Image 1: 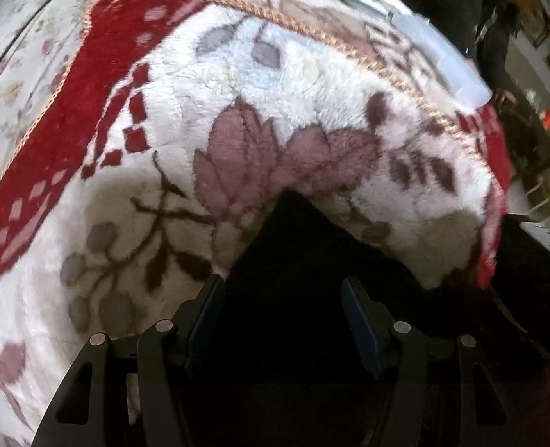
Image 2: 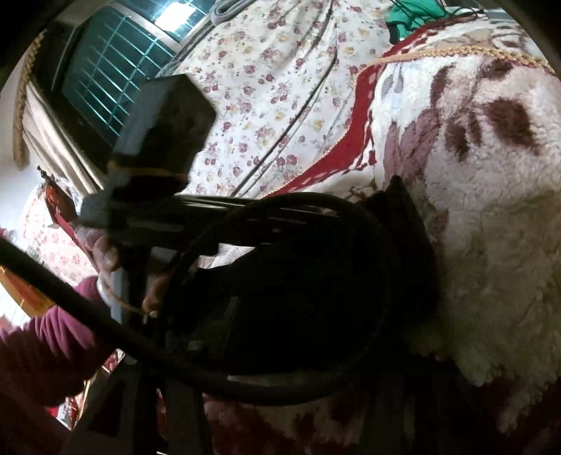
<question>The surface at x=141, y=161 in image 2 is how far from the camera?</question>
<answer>99 millimeters</answer>
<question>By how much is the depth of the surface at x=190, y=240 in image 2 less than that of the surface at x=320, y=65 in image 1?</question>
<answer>28 millimeters</answer>
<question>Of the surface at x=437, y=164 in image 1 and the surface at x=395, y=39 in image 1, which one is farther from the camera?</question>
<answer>The surface at x=395, y=39 in image 1</answer>
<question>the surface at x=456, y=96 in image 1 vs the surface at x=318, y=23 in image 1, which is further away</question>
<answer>The surface at x=456, y=96 in image 1</answer>
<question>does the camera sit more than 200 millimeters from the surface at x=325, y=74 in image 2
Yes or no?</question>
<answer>Yes</answer>
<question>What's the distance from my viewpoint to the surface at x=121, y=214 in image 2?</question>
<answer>103 millimeters</answer>
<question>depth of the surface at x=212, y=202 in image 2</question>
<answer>125 millimeters</answer>
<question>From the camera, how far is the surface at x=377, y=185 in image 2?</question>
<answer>228 millimeters</answer>
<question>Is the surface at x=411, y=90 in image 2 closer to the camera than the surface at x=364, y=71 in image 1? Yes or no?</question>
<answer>Yes</answer>
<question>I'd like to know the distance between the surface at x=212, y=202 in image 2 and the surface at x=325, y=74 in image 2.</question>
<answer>414 millimeters</answer>
